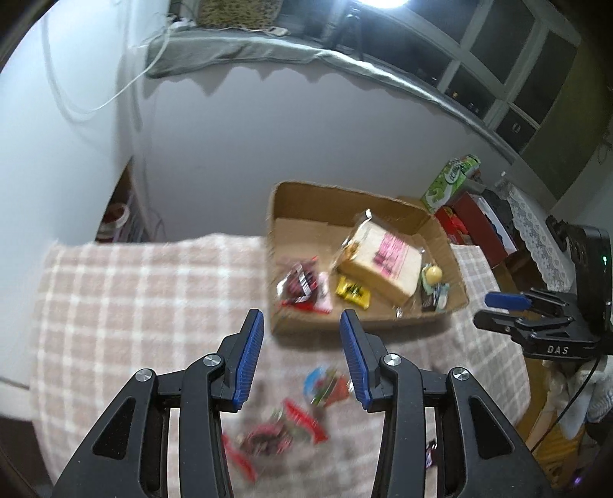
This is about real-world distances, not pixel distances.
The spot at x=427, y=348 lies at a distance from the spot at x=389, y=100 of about 63.8 centimetres.
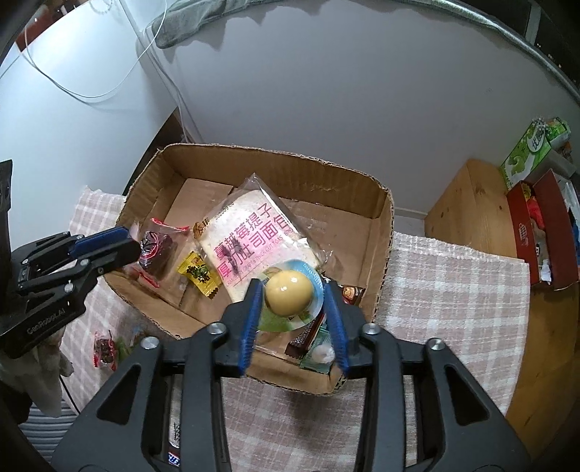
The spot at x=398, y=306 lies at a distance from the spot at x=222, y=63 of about 63.9 centimetres.
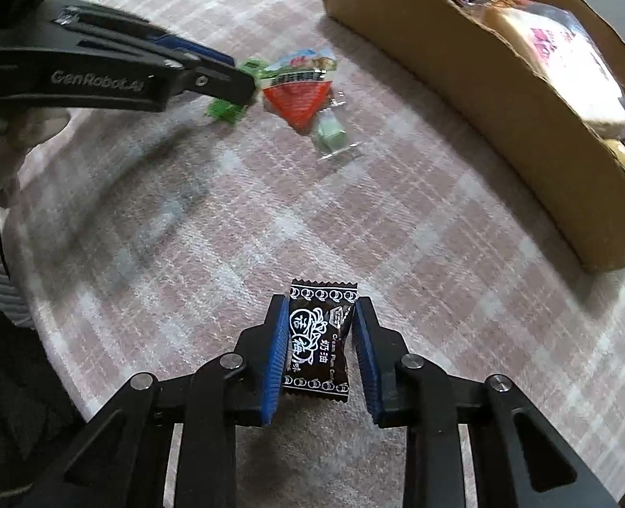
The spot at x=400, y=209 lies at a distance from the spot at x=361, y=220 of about 2.0 centimetres.
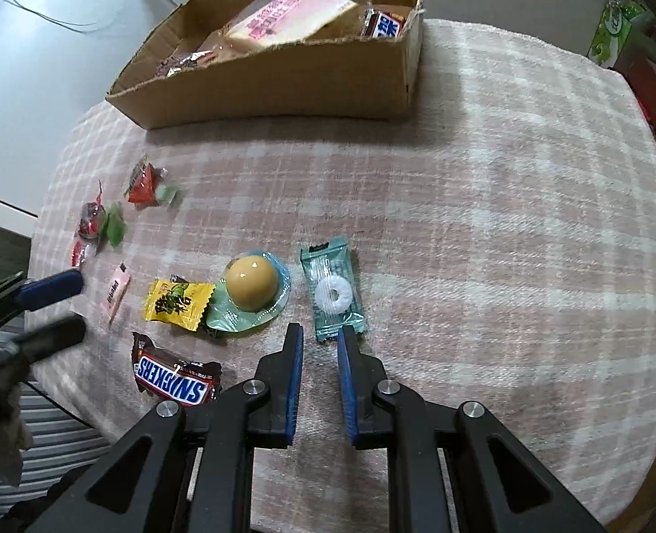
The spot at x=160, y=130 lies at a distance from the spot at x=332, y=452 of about 29.2 centimetres.
